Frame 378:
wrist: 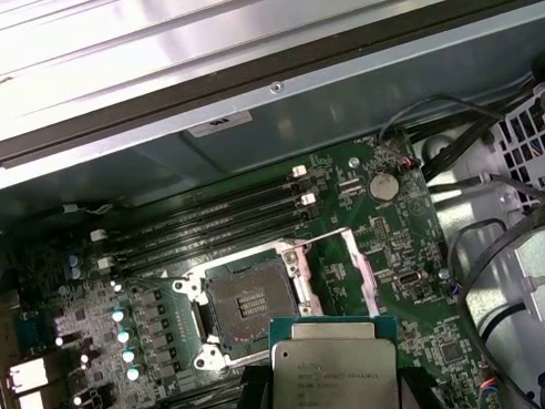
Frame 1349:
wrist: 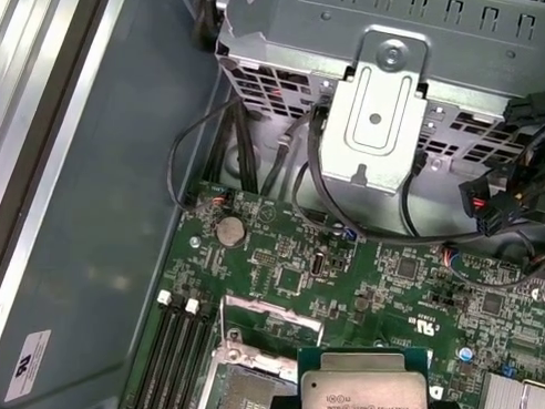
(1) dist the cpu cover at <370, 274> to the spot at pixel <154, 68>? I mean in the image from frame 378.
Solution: Roughly 234 mm
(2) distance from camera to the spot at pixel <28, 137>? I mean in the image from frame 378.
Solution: Roughly 181 mm
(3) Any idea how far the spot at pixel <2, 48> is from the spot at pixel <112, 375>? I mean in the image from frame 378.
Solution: Roughly 279 mm
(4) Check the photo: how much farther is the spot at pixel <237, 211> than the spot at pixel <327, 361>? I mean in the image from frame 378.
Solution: Roughly 171 mm
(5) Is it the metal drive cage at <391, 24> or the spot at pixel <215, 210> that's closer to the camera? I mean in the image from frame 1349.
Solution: The metal drive cage at <391, 24>
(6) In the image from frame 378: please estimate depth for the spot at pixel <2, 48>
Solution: Roughly 374 mm
